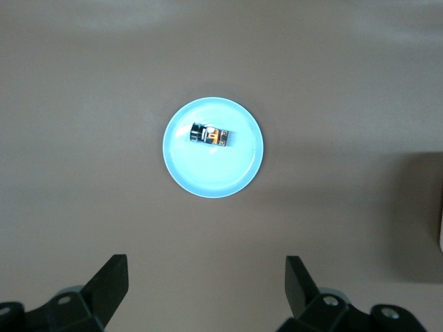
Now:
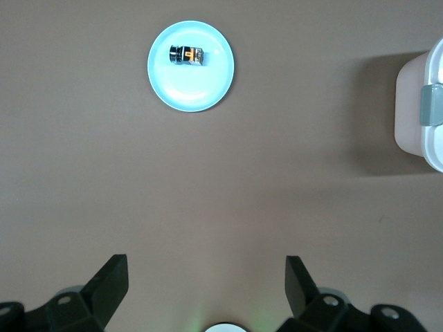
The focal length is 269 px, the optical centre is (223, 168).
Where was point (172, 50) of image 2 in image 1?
[193, 128]
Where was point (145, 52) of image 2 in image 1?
[161, 124]
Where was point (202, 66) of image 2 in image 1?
[226, 146]
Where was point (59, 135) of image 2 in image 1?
[54, 207]
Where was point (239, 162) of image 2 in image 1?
[259, 255]
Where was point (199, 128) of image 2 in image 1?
[216, 214]
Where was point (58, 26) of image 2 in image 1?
[65, 88]
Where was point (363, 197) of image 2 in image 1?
[398, 305]
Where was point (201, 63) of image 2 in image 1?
[226, 145]
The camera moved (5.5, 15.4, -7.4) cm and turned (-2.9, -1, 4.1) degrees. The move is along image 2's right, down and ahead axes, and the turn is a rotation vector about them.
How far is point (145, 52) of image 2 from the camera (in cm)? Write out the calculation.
Same point in image 1: (161, 124)
Lens distortion: small
With the camera's turn undone = (161, 124) rotated by (2.9, 1, -4.1) degrees = (162, 115)
Shift in y = 115 - 52 = 63 px
Pixels from centre = 115 - 168 = -53 px
Depth = (focal length × move down - pixels from centre × move ahead) / shift = (269 × 15.4 - (-53) × (-7.4)) / 63 = (4142.6 - 392.2) / 63 = 3750.4 / 63 = 59.5 cm
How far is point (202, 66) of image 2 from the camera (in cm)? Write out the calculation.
Same point in image 1: (226, 146)
Lens distortion: small
With the camera's turn undone = (226, 146) rotated by (2.9, 1, -4.1) degrees = (229, 132)
Shift in y = 132 - 66 = 66 px
Pixels from centre = 132 - 168 = -36 px
Depth = (focal length × move down - pixels from centre × move ahead) / shift = (269 × 15.4 - (-36) × (-7.4)) / 66 = (4142.6 - 266.4) / 66 = 3876.2 / 66 = 58.7 cm
